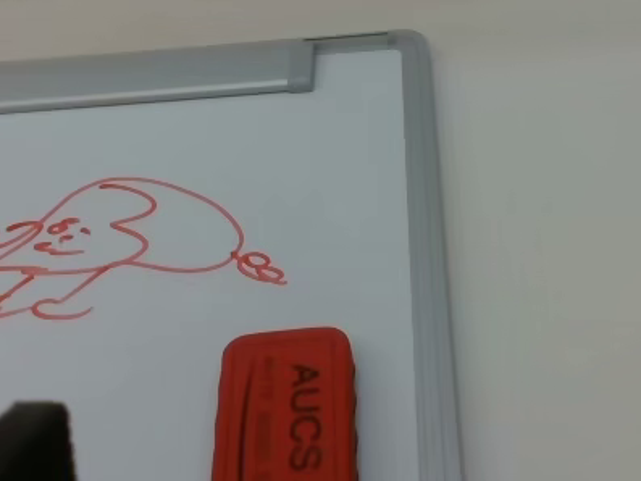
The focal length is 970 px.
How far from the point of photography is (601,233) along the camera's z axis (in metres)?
0.468

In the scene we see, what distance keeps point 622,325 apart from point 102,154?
11.84 inches

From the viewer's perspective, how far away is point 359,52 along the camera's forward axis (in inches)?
23.06

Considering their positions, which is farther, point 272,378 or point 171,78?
point 171,78

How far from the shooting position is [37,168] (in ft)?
1.833

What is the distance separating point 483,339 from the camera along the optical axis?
43.8cm

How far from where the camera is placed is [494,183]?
501mm

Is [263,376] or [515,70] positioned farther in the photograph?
[515,70]

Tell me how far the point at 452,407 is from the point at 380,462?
0.039 metres

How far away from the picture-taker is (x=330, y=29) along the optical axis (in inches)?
24.24

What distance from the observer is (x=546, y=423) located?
0.406 meters

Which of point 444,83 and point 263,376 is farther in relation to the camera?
point 444,83

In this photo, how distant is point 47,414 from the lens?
0.113m

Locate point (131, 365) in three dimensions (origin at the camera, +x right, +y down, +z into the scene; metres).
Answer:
(-0.087, 0.058, 0.457)

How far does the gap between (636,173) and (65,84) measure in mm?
343

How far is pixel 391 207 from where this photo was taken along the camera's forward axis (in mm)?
498

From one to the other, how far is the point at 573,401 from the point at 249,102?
263 mm

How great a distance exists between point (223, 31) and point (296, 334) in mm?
276

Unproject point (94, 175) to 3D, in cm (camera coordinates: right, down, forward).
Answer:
(-12.6, -3.7, 54.7)

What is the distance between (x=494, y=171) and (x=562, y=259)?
6.8 centimetres

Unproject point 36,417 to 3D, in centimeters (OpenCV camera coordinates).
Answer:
(-3.2, 2.0, 11.2)
